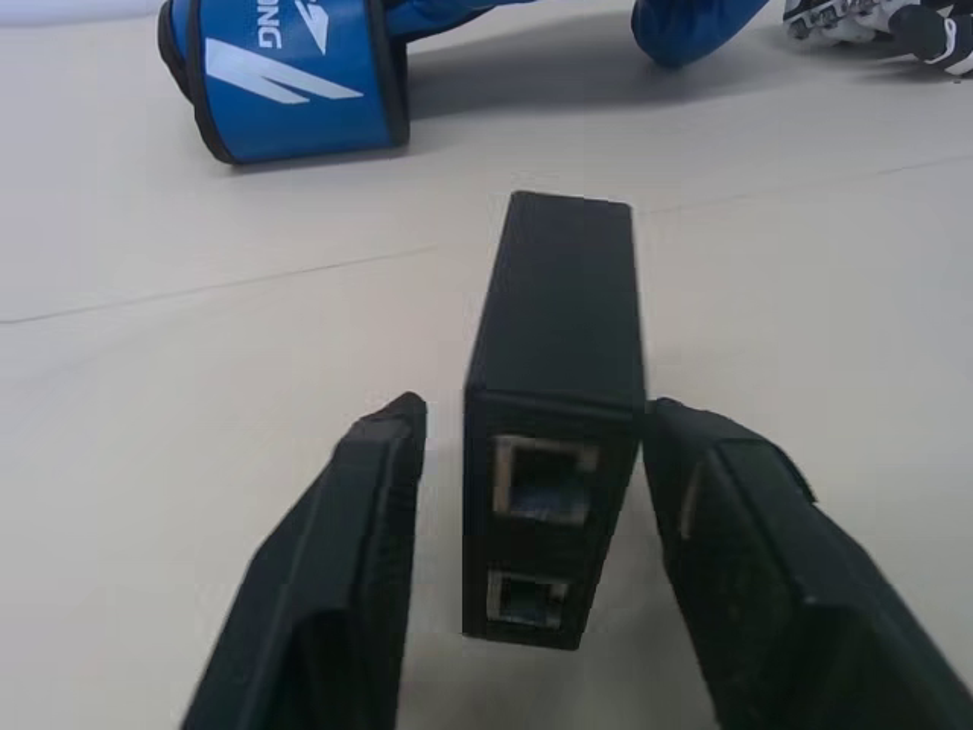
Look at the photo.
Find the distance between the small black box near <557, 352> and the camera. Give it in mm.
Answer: Along the camera's viewing axis, the small black box near <557, 352> is 80 millimetres out.
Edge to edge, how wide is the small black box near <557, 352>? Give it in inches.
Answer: In reality, the small black box near <557, 352> is 0.8 inches wide.
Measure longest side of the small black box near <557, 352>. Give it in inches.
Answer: In real life, the small black box near <557, 352> is about 3.1 inches long.
